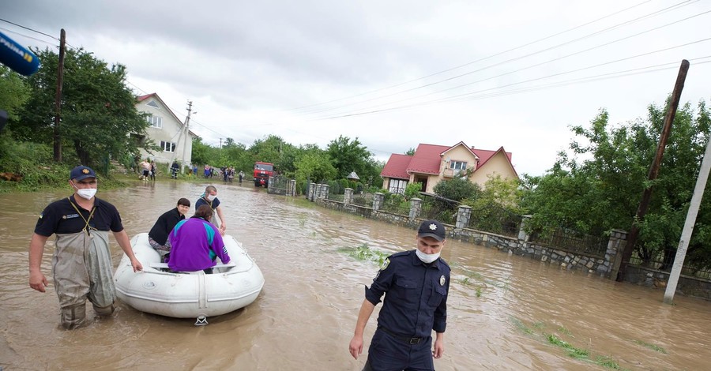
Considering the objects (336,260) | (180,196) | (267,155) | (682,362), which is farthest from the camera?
(267,155)

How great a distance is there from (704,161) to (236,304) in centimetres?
1063

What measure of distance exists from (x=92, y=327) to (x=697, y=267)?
14.1 meters

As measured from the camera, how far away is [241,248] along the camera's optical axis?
5.82 metres

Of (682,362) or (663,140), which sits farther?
(663,140)

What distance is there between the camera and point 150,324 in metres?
4.10

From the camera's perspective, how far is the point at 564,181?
10742 mm

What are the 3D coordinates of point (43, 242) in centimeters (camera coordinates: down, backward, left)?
(56, -324, 304)

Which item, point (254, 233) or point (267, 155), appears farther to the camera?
point (267, 155)

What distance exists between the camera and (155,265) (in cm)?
459

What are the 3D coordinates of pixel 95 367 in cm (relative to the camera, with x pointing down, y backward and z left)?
(175, -319, 250)

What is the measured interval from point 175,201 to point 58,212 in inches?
523

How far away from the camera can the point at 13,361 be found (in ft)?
10.3

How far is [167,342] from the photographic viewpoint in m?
3.75

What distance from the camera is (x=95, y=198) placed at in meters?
3.64

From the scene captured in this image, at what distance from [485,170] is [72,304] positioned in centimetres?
3077

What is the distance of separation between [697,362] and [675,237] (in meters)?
5.33

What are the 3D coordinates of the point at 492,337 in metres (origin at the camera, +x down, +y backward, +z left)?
(2.30, -5.02, -2.07)

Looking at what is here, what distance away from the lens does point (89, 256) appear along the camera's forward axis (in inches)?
139

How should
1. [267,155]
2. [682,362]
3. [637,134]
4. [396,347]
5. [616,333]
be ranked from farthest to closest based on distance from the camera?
[267,155], [637,134], [616,333], [682,362], [396,347]

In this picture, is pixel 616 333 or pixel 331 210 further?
pixel 331 210

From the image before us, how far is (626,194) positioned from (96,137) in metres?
23.1

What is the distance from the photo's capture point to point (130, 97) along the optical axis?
19.3 m
